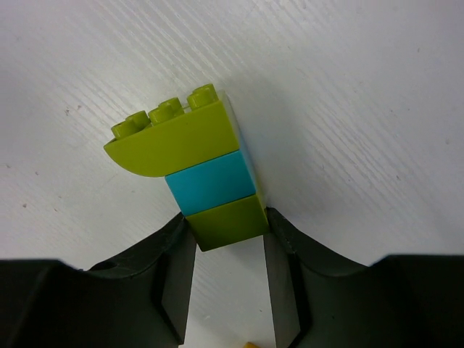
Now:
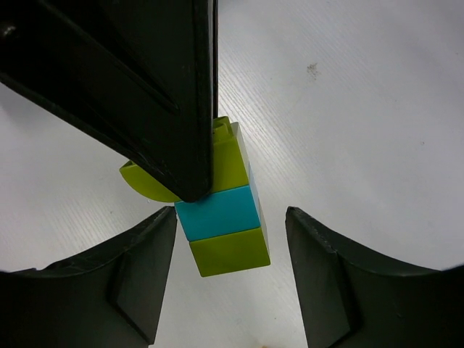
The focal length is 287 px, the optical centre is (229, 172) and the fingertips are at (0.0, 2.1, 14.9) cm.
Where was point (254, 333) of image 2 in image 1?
[236, 328]
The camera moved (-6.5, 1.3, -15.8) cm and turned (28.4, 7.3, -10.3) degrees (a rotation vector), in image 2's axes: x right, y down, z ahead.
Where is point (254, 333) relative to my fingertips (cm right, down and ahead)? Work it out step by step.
Same point in image 1: (236, 328)
Lens distortion: small
Without the rotation = (236, 328) rotated by (-28.4, -7.3, 10.3) degrees = (127, 611)
Shift in y = 611 - 333 = 278 px
Pixels from centre = 611 - 172 = 439 px
Depth = (focal length * move down - pixels from centre * move ahead) / shift = (287 * 1.3 - 439 * (-15.8)) / 278 = (373.1 - (-6936.2)) / 278 = 7309.3 / 278 = 26.3 cm
Right of the camera = (x - centre x) * depth / focal length = (254 - 229) * 26.3 / 287 = 2.3 cm
Down from the camera = (y - centre y) * depth / focal length = (333 - 172) * 26.3 / 287 = 14.8 cm
From the fingertips = (right, down, depth) - fingertips = (2.3, 14.8, 26.3) - (0.0, 2.1, 14.9) = (2.3, 12.7, 11.4) cm
If I closed now, would that point be between the fingertips? no
